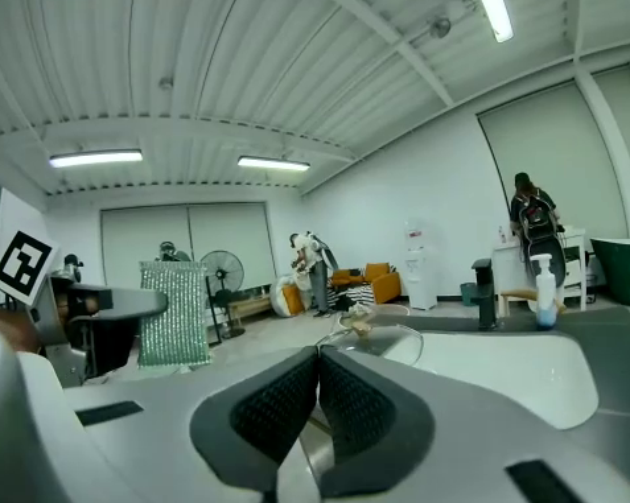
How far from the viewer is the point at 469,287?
2146mm

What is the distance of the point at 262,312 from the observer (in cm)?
411.8

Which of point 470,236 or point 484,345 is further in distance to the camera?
point 470,236

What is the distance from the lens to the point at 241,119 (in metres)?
2.15

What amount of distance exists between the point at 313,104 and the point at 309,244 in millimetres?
2087

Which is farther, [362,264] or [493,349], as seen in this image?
[362,264]

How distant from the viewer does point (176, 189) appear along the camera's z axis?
11.014ft

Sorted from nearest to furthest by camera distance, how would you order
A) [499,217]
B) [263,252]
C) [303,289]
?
[499,217] < [303,289] < [263,252]

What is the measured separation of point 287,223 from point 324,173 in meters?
1.45

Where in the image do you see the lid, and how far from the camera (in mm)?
(377, 347), 496 mm

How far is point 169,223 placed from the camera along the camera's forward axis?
3.37m

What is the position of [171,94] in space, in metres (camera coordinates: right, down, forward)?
(-1.469, -1.577, 1.436)

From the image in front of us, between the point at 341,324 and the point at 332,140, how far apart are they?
9.374 ft

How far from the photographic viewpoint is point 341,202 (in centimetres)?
411.2

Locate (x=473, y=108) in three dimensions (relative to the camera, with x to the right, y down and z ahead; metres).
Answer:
(2.171, -1.967, 1.915)

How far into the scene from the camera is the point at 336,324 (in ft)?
9.36

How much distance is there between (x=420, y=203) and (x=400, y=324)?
9.038ft

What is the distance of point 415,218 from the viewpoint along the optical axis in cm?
270.9
